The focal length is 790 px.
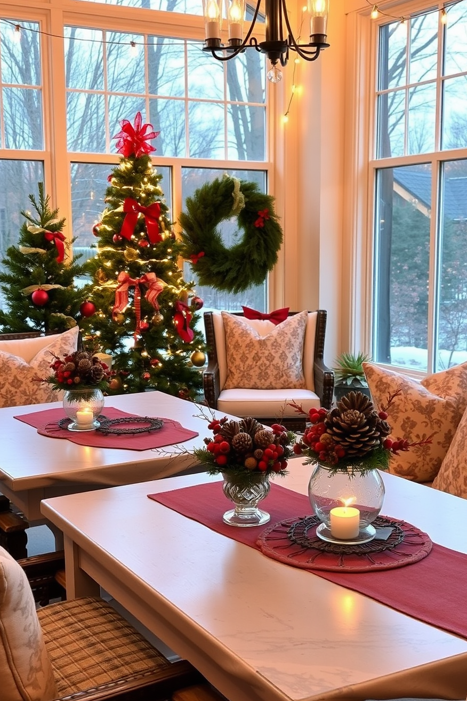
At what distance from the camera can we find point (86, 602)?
1.87 meters

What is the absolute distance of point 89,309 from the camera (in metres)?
5.01

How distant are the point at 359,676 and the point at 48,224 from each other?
432cm

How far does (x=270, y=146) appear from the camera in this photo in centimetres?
611

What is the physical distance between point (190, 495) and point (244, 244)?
3876 mm

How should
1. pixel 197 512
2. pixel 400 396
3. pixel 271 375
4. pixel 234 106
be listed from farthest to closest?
pixel 234 106 > pixel 271 375 > pixel 400 396 > pixel 197 512

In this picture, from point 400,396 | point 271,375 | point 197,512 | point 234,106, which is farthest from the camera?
point 234,106

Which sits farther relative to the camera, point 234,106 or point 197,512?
point 234,106

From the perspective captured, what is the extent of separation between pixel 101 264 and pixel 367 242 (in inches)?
75.6

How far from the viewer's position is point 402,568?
5.15 ft

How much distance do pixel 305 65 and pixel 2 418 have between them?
12.2 ft

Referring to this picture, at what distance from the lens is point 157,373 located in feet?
17.2

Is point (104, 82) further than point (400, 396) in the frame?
Yes

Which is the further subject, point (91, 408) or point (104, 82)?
point (104, 82)

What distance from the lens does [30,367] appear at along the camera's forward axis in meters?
3.94

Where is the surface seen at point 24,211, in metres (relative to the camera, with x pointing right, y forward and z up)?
(-1.36, 5.18, 0.91)

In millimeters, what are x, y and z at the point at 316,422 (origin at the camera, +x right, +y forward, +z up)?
(177, 1686, -152)

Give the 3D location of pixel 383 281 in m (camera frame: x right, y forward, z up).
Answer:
(1.07, 5.68, 0.50)

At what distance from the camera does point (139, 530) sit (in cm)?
183

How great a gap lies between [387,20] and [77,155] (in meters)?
2.32

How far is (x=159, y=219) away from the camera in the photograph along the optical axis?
17.5 feet

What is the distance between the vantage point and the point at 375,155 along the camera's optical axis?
221 inches

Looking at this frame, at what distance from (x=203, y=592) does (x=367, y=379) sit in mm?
1513
